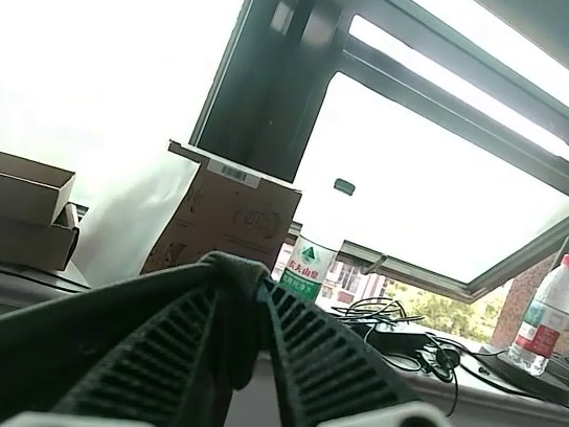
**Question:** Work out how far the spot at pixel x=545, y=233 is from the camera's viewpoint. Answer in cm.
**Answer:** 116 cm

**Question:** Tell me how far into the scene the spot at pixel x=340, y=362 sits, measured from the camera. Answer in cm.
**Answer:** 10 cm

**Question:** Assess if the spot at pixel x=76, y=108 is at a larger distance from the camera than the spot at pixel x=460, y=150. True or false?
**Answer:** false

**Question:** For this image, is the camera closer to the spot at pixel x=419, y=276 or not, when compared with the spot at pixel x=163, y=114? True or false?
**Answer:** false

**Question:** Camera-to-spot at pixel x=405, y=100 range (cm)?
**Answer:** 85 cm

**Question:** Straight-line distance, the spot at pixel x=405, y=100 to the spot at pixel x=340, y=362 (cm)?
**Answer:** 81 cm

